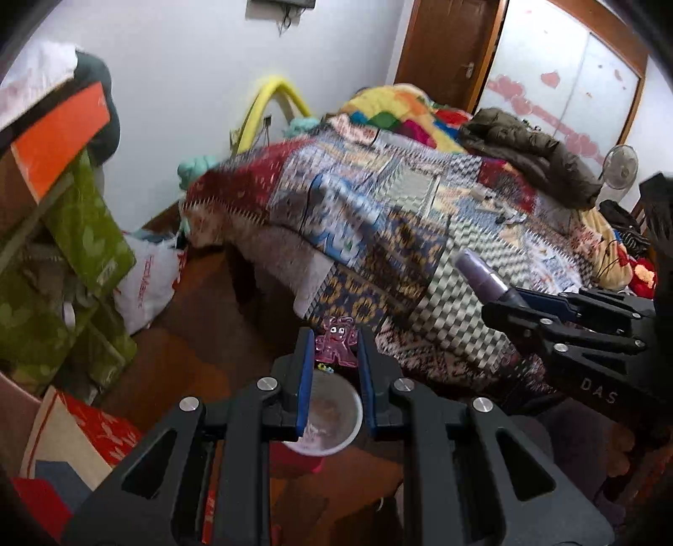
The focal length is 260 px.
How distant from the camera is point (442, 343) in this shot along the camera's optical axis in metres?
0.399

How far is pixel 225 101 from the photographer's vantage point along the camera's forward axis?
90.5 cm

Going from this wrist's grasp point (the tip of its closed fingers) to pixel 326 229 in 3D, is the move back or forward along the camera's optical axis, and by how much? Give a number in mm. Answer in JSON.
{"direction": "forward", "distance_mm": 254}

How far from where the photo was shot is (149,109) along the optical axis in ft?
1.988

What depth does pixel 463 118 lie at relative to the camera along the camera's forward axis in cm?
89.4

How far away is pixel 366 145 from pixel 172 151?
0.785m

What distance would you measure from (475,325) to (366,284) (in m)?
0.203

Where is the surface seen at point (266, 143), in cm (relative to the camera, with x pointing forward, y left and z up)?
(133.3, 40.7, 74.0)

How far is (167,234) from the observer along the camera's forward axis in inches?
34.27

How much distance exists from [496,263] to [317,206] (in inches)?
12.86

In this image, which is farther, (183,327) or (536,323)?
(183,327)

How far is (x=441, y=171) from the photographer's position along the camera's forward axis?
0.620 meters

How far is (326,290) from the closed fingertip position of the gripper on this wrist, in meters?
0.276

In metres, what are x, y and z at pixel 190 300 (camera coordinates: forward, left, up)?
(0.772, 0.496, -0.101)

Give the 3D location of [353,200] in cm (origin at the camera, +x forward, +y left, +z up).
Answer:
(39.1, -2.6, 10.9)

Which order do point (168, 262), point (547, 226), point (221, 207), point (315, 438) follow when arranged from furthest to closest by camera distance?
point (168, 262), point (547, 226), point (315, 438), point (221, 207)

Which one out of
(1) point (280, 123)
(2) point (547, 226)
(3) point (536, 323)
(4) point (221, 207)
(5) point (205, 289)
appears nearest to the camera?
(3) point (536, 323)

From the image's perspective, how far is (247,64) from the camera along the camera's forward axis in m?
0.864

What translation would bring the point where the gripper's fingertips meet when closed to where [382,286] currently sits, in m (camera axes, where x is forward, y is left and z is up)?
(0.299, -0.078, 0.008)

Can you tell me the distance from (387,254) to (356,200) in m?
0.098

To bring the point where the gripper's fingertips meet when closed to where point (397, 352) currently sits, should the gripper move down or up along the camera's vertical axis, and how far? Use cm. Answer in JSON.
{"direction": "down", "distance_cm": 11.1}

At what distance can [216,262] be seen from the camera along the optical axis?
0.894 metres

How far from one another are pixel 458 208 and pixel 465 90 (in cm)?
266.9

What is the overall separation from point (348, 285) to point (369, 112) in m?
0.700

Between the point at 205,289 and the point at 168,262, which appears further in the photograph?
the point at 205,289

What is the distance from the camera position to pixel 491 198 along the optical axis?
0.562m

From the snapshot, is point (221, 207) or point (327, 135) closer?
point (221, 207)
